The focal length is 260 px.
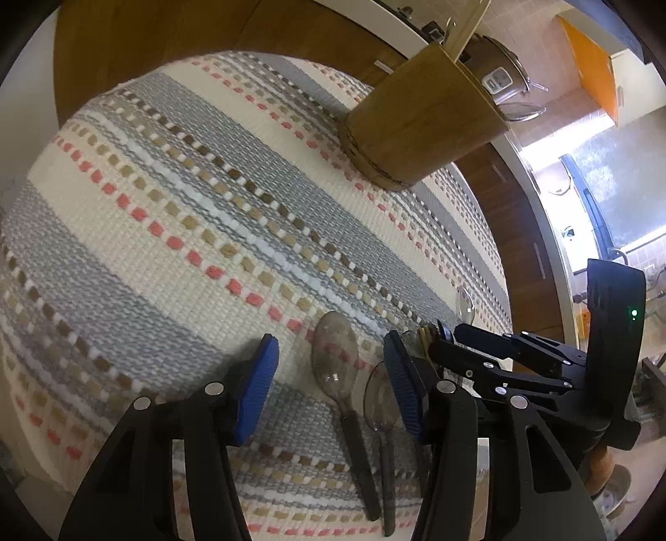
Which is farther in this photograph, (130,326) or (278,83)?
(278,83)

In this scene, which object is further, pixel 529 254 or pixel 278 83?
pixel 529 254

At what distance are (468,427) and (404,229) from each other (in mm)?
190

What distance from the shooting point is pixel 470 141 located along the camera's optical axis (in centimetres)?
15.4

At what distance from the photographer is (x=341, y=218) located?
18.1 centimetres

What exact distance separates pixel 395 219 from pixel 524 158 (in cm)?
147.4

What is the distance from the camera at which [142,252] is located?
0.100m

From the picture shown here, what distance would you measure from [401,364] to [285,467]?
0.293 feet

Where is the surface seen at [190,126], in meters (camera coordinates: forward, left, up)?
(0.127, 0.092, 0.097)

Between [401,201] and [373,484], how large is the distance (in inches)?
9.60

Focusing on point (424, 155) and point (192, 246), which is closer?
point (192, 246)

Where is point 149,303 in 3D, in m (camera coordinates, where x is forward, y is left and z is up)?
(0.097, 0.085, -0.013)

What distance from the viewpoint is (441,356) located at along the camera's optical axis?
16.7 centimetres

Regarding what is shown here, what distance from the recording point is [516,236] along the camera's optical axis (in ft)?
2.695

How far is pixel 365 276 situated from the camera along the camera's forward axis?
180 millimetres

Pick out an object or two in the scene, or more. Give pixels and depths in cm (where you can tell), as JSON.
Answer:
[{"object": "smoky translucent spoon", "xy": [335, 362], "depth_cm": 14.7}, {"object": "steel pot", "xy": [500, 79]}, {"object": "wooden utensil holder", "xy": [421, 121], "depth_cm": 15.1}]

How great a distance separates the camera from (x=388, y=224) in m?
0.212

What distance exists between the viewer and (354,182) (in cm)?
20.0
